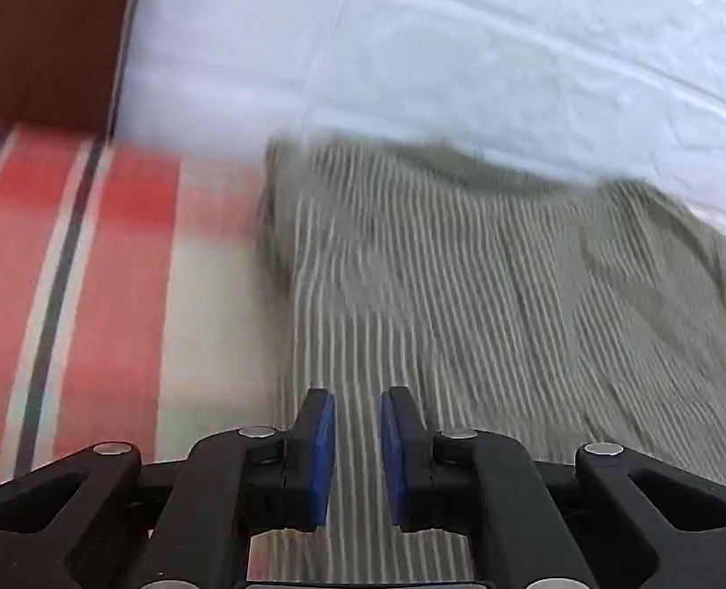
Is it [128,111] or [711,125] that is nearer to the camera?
[128,111]

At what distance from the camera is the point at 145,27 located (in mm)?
282

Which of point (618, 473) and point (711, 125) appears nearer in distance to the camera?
point (618, 473)

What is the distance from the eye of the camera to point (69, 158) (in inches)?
10.85

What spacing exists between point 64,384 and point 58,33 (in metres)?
0.16

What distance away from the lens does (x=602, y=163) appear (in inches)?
14.93

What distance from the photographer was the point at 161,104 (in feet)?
1.02

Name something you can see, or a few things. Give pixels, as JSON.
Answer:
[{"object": "grey-green striped garment", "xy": [515, 319]}]

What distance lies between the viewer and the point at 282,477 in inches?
3.75

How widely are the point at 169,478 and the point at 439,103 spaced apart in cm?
28.5

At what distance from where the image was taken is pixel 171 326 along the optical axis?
0.768 feet

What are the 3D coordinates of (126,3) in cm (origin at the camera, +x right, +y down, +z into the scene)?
(-10.3, -12.4, 25.6)

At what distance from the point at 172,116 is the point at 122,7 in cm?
7.0

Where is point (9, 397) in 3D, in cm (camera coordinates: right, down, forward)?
(-11.3, 3.4, 19.2)

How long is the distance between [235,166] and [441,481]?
24.7 centimetres

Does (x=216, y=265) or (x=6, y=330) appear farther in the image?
(x=216, y=265)

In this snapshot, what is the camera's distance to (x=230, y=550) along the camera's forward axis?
70mm

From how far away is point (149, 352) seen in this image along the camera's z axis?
222 mm
